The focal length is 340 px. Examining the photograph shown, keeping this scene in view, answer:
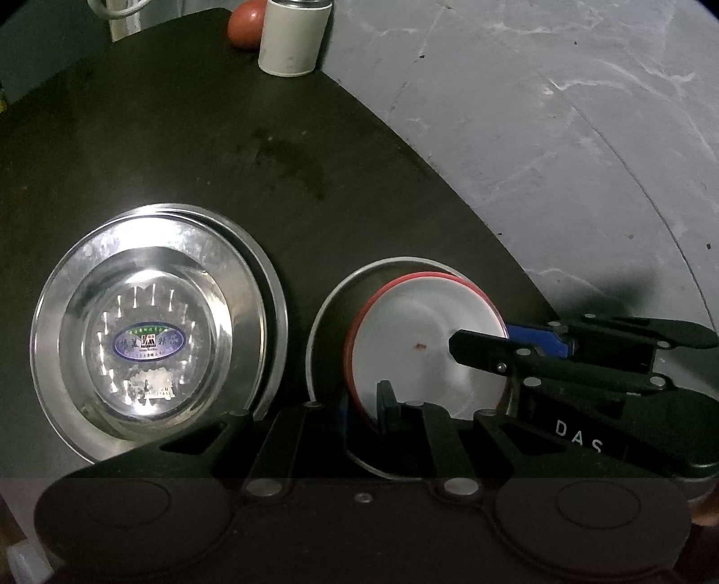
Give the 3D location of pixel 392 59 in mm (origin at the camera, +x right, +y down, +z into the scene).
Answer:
(26, -230, 254)

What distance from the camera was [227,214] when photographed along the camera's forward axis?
8.92 inches

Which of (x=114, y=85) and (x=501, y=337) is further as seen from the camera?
(x=114, y=85)

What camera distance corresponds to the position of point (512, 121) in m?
0.219

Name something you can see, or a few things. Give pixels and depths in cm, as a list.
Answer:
- dark worktop (188, 134): 24.2 cm

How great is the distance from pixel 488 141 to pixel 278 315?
21.9 cm

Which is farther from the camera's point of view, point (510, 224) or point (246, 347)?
point (510, 224)

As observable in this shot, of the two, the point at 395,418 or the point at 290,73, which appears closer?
the point at 395,418

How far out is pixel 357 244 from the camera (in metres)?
0.248

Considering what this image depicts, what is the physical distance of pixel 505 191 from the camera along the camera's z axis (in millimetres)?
266

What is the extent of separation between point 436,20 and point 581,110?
0.447 feet

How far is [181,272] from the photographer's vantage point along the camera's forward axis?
0.189 meters

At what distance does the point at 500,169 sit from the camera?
0.840ft

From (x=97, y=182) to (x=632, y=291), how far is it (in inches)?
17.95

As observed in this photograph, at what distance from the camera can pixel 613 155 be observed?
6.75 inches

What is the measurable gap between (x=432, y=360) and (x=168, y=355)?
0.506 ft

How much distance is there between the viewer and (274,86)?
290mm

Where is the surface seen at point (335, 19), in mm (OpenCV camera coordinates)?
(-29, -299, 256)
